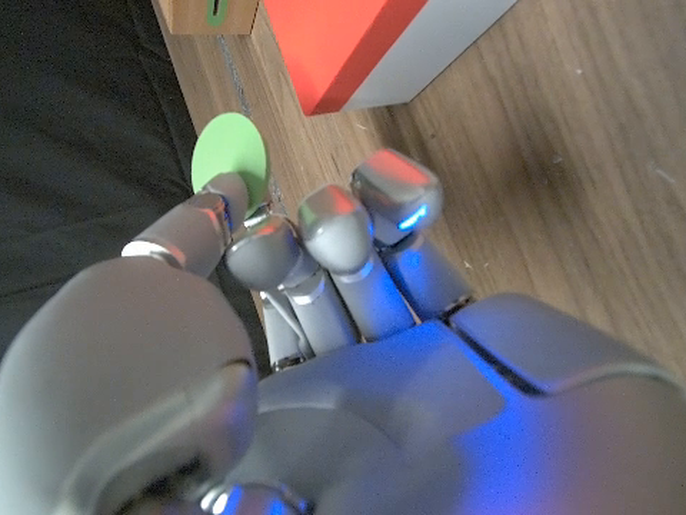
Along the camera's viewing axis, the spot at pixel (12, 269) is 459 mm out.
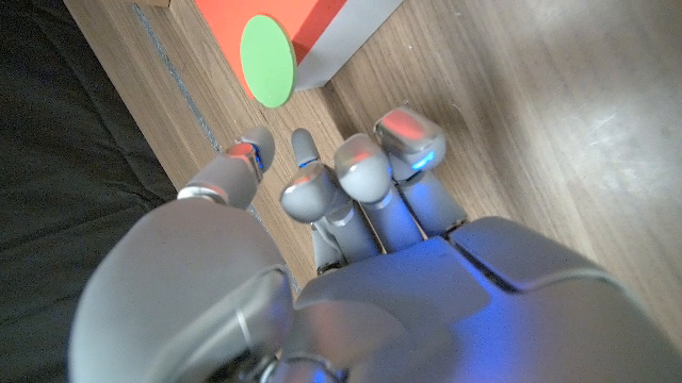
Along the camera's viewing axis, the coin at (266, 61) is 137 mm out.
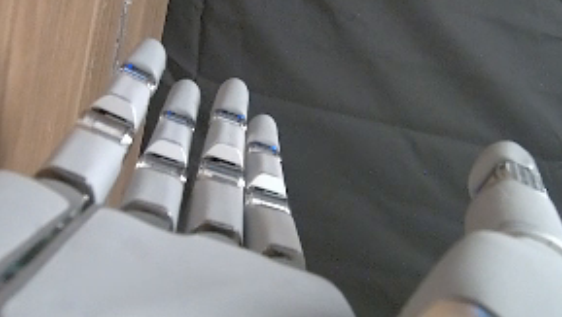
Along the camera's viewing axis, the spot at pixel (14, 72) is 197 mm out.
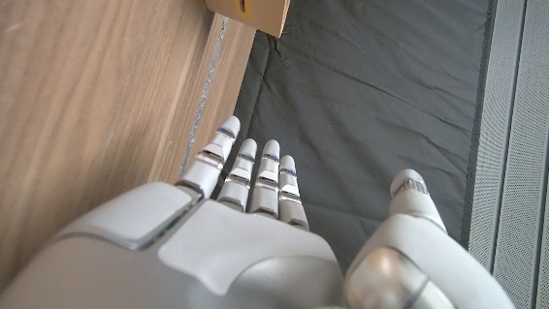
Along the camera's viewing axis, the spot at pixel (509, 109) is 1257 mm out.
